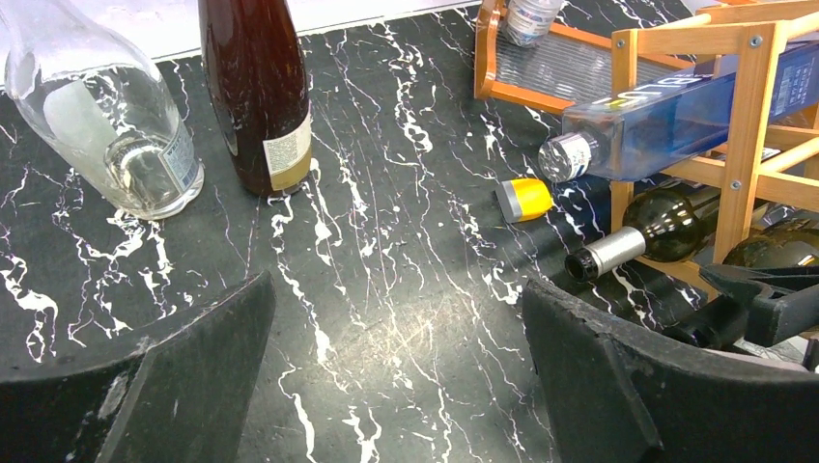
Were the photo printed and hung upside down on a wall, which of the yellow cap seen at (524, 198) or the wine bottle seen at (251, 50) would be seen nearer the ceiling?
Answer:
The yellow cap.
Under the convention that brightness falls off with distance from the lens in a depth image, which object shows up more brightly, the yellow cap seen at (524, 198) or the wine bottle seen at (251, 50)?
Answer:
The wine bottle.
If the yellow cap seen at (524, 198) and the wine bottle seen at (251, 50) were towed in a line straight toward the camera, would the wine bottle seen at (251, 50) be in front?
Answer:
Yes.
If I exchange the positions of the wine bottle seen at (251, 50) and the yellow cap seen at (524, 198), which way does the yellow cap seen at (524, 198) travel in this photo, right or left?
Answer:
Left.
